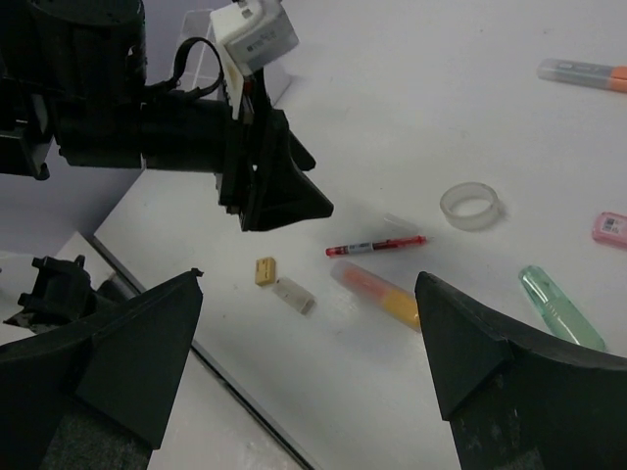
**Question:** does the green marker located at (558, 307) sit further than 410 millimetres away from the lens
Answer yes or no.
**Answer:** No.

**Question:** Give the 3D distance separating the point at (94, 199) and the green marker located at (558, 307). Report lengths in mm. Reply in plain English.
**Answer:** About 784 millimetres, straight-line.

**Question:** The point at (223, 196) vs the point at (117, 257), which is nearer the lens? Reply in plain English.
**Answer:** The point at (223, 196).

